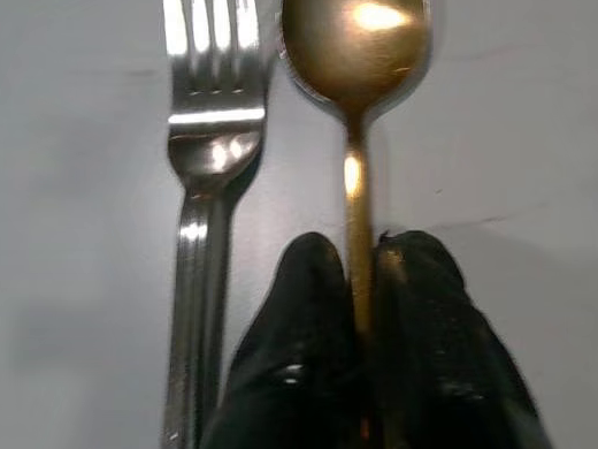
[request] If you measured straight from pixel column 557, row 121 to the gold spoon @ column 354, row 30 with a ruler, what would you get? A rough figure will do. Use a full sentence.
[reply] The 3D distance between pixel column 557, row 121 and the gold spoon @ column 354, row 30 comes to 52 mm.
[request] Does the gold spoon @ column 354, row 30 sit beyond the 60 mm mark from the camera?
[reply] Yep.
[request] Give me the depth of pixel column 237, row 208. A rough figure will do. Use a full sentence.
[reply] The estimated depth of pixel column 237, row 208 from the camera is 110 mm.
